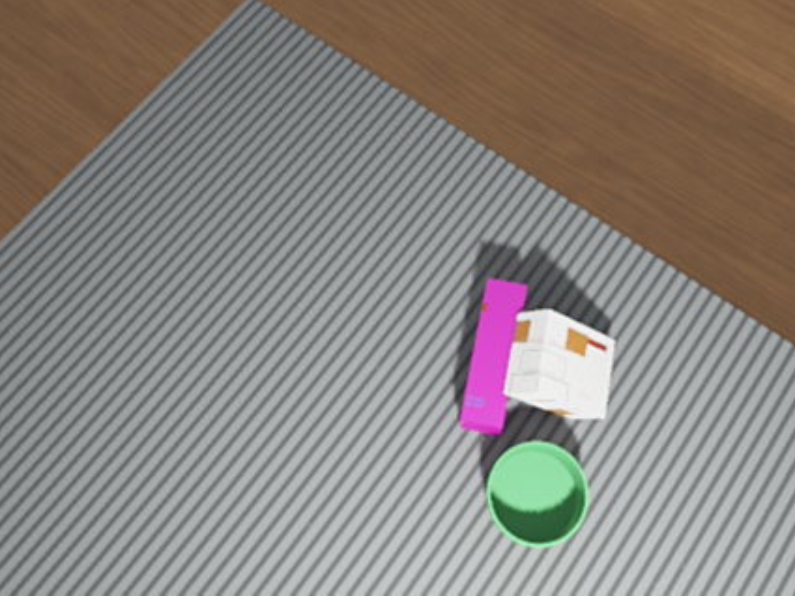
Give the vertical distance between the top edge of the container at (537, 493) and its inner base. 4.9 cm
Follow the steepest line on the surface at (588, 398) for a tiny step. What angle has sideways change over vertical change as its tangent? 50 degrees
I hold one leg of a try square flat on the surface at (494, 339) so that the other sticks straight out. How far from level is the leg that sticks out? 90 degrees
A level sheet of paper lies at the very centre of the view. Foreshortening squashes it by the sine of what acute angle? 72 degrees
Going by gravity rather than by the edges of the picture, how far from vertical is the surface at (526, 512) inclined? 90 degrees
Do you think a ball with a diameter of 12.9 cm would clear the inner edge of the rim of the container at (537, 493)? no
